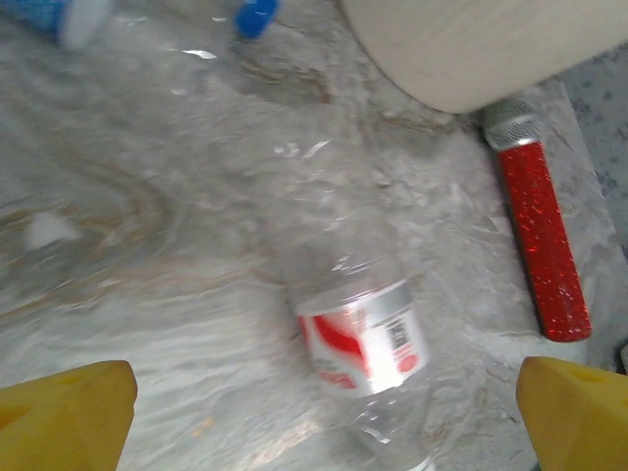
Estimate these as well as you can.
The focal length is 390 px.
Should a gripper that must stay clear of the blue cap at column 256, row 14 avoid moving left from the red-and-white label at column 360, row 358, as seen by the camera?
yes
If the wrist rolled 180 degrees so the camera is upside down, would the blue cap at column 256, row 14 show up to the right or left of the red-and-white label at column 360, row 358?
right
